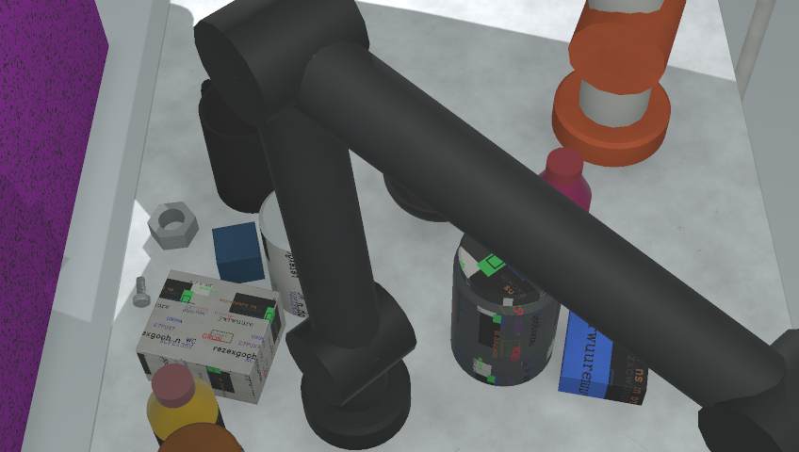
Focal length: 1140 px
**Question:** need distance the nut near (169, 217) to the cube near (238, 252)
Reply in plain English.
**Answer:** As the crow flies, the nut near (169, 217) to the cube near (238, 252) is 10 centimetres.

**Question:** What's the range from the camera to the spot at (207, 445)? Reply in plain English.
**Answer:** Relative to the camera, the spot at (207, 445) sits at a depth of 81 centimetres.

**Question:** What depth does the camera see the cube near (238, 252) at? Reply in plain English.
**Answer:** The camera is separated from the cube near (238, 252) by 100 centimetres.

